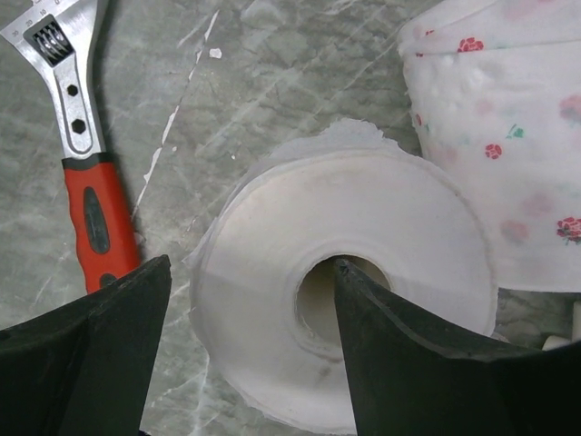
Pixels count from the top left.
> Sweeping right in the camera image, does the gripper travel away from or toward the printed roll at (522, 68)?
toward
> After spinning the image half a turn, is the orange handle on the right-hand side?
yes
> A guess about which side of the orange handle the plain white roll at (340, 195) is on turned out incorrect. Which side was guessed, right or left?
left
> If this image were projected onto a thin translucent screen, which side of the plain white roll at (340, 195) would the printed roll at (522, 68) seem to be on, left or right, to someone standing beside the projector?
right
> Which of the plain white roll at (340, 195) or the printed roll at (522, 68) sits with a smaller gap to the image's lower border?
the plain white roll
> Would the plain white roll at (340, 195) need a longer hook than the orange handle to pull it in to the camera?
no
